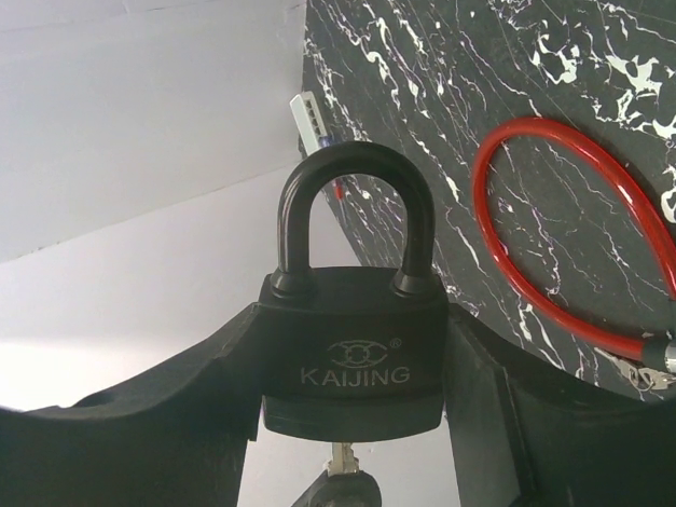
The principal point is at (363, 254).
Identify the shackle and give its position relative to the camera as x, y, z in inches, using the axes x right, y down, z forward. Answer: (-0.2, -1.0, 4.7)
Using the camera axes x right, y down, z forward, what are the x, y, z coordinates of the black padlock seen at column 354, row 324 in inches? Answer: (-0.1, 0.8, 5.0)
